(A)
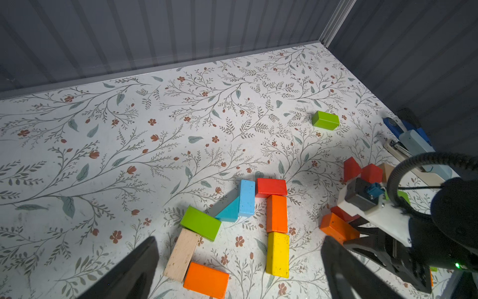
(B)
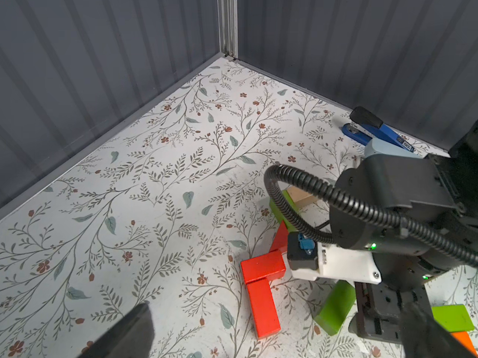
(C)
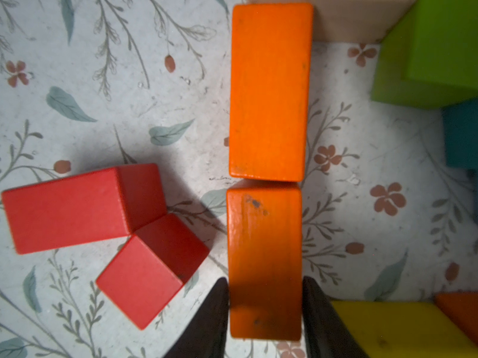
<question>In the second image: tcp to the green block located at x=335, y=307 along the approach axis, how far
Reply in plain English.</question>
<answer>The green block located at x=335, y=307: 0.151 m.</answer>
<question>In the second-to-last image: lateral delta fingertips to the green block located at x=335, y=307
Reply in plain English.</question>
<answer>0.077 m to the right or so.</answer>
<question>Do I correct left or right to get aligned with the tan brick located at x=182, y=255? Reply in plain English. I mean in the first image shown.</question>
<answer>Left for the tan brick located at x=182, y=255.</answer>
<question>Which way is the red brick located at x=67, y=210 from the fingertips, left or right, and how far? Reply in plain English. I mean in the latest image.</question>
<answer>0.086 m to the left to line up with the red brick located at x=67, y=210.</answer>
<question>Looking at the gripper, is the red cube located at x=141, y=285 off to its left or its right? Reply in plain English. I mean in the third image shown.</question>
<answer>Looks like left.</answer>
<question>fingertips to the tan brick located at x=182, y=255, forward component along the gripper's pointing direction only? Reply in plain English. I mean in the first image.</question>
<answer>About 0.089 m along the axis.</answer>
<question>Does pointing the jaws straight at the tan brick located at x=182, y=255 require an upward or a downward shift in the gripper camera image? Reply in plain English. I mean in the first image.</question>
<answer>In the picture, down.</answer>
